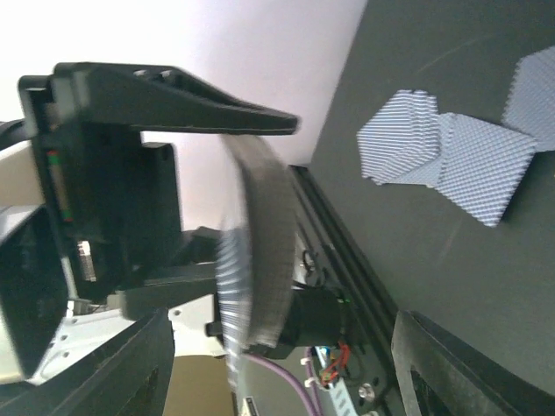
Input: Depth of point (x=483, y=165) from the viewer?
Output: Around 9.6 inches.
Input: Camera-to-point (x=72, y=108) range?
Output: Estimated at 4.8 inches.
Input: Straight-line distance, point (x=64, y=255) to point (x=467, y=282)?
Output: They're about 10.2 inches apart.
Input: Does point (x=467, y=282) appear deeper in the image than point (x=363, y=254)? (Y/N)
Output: N
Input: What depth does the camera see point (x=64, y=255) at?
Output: It's 5.6 inches away.
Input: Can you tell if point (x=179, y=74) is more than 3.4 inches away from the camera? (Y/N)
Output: Y
